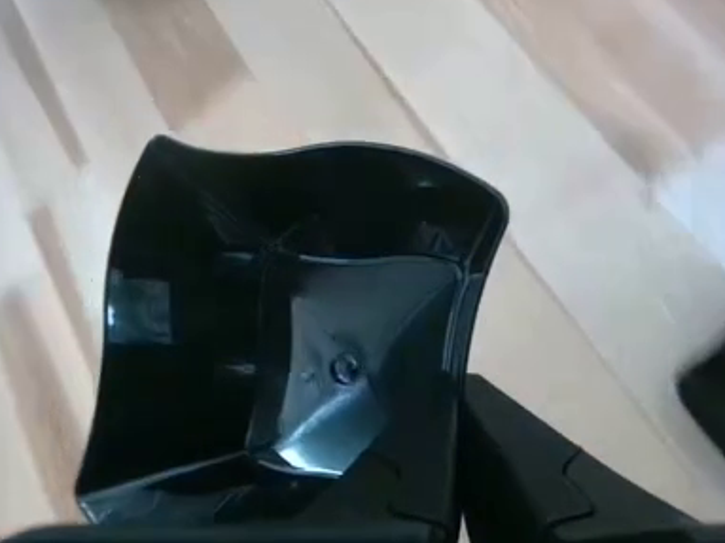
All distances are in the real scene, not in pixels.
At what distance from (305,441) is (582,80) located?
6.08 inches

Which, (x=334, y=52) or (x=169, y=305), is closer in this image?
(x=169, y=305)

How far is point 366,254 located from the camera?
4.98 inches

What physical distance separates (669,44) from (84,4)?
0.278 metres

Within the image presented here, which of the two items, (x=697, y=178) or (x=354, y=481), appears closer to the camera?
(x=354, y=481)

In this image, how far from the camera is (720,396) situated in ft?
0.492

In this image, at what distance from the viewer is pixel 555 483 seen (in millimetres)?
66

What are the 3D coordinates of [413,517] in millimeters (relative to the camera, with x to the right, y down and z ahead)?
(5, 24, 59)

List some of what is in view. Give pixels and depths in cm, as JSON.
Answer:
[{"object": "square plate", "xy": [296, 309], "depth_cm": 13.2}]

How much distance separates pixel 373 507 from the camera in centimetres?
6.1

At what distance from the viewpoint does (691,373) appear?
0.509 feet

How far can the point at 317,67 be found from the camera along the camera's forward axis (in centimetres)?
25.5

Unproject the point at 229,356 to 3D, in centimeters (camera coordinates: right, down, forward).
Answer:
(-2.9, 1.9, 13.6)

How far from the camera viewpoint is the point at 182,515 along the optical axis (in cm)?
12.3

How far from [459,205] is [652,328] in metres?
0.101

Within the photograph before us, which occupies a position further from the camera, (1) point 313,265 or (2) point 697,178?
(2) point 697,178

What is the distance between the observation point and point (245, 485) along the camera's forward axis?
0.127 m

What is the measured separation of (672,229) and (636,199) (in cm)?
1.5
